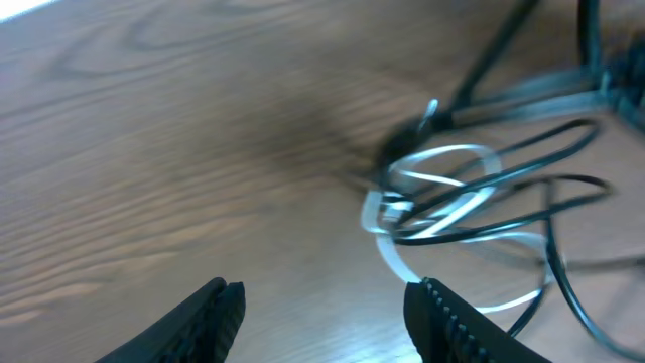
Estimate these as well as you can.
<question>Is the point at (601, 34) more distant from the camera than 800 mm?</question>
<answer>no</answer>
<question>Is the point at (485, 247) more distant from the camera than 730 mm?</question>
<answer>no</answer>
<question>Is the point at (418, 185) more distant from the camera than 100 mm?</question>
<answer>yes</answer>
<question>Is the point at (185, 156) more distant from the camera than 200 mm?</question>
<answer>yes</answer>
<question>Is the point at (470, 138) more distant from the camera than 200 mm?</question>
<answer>yes</answer>
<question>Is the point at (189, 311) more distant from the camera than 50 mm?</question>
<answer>yes</answer>
